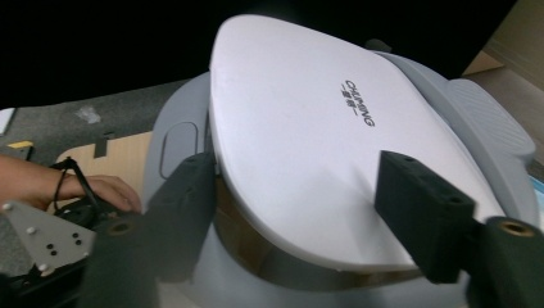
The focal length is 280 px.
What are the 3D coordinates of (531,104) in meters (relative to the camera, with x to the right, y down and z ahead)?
(1.386, -0.261, 1.476)

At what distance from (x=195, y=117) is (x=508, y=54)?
1887 mm

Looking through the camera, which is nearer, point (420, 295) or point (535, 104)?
point (420, 295)

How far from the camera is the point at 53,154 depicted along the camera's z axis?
1332 millimetres

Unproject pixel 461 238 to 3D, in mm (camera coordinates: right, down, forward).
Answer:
(47, 21, 68)

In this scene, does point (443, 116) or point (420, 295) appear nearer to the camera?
point (420, 295)

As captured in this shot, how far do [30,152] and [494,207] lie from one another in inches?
69.37

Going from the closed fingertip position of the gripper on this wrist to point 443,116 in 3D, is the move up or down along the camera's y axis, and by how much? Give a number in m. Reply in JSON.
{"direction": "up", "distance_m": 0.031}

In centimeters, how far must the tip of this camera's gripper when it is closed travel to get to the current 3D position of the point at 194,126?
8.3

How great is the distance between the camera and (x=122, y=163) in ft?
1.514

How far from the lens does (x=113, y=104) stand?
1544 mm

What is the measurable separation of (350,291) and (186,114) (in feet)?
0.447

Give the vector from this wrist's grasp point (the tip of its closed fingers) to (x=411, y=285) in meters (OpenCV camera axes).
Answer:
(0.039, 0.039, -0.017)

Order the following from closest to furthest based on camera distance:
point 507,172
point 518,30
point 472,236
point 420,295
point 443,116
1. point 472,236
2. point 420,295
3. point 507,172
4. point 443,116
5. point 518,30

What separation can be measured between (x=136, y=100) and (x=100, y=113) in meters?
0.195

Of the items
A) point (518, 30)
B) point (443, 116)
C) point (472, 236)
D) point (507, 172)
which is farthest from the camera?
point (518, 30)

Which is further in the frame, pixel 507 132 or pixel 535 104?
pixel 535 104

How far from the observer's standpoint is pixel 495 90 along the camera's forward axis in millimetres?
1642

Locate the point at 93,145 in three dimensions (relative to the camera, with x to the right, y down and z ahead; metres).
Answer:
(-0.314, -0.014, 0.488)

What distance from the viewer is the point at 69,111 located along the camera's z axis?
1.522 meters

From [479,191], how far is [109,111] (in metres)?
1.712

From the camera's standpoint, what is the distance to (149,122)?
4.803ft

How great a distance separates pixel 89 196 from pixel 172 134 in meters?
0.183

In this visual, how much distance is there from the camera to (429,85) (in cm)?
18.9

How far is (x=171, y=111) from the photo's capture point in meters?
0.183

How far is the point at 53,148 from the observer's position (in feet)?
4.455

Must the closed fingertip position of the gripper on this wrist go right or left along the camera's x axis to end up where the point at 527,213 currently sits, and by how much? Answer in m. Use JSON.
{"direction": "right", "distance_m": 0.113}
